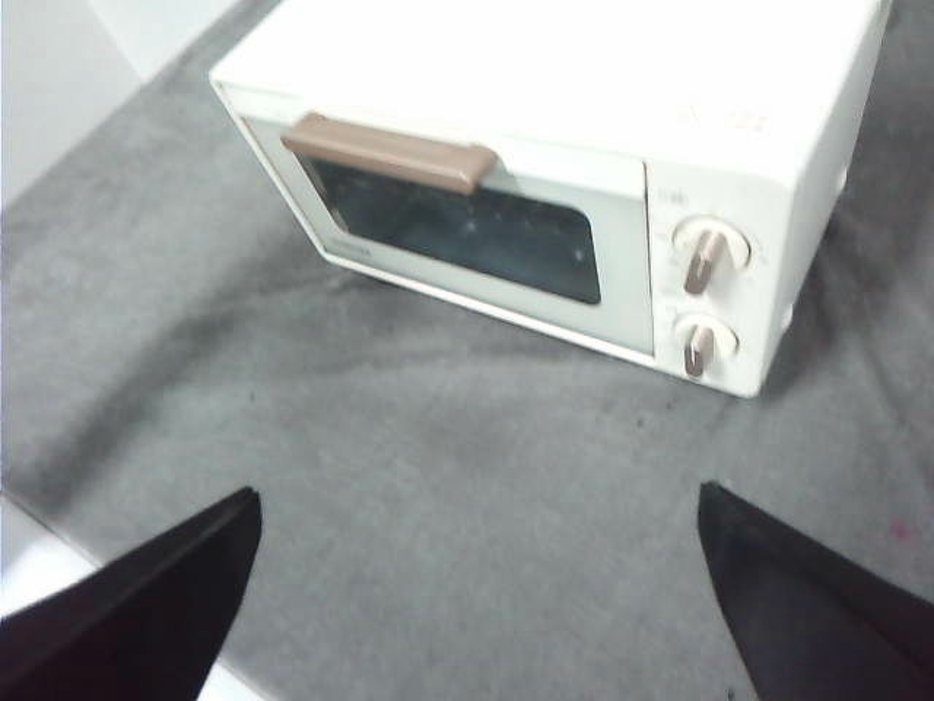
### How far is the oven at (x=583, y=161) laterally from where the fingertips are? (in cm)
right 5.1 cm

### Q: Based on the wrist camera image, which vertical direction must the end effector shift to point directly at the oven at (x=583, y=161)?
up

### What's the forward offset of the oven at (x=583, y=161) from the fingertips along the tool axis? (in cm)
22.9 cm

